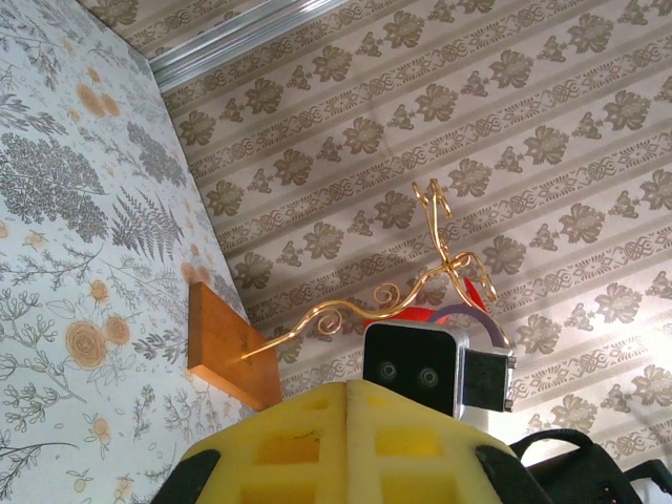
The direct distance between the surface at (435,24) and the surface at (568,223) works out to 0.404 metres.
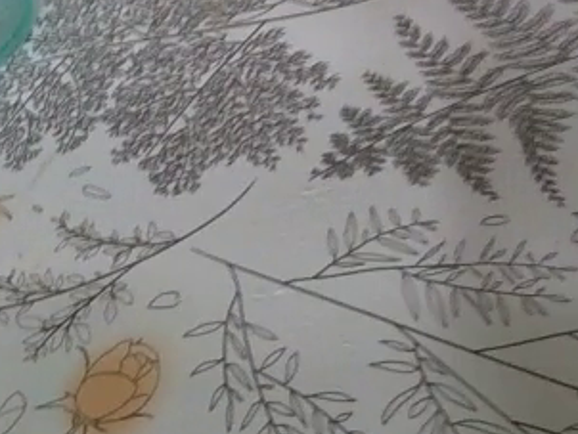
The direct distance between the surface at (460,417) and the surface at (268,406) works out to 0.035 metres.
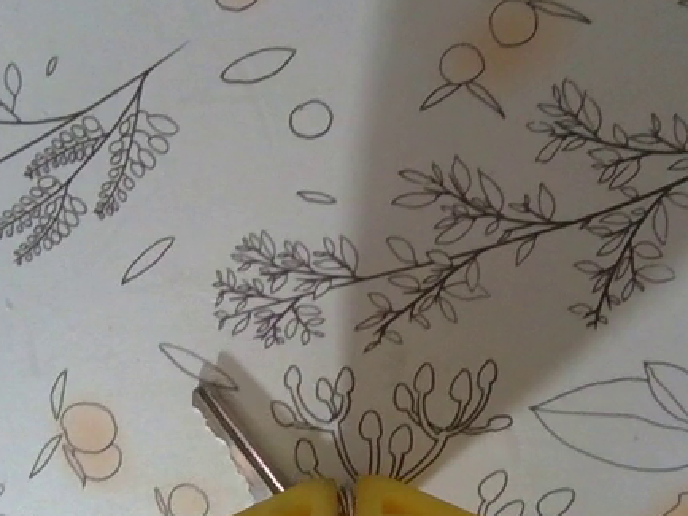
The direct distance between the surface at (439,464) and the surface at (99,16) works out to 0.086 metres.
